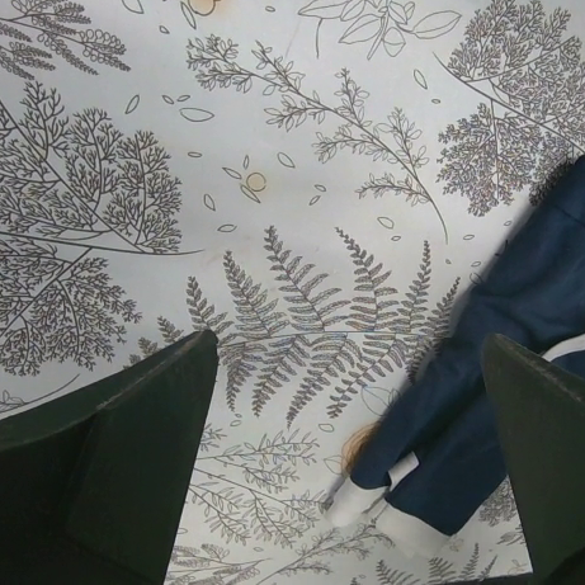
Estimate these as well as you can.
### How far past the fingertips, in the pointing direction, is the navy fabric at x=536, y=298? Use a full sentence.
Ignoring sideways offset, the navy fabric at x=536, y=298 is ahead of the fingertips along the approach axis by 6.7 centimeters.

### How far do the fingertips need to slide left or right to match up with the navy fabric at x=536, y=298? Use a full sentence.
The side offset from the fingertips to the navy fabric at x=536, y=298 works out to 8.9 centimeters to the right.

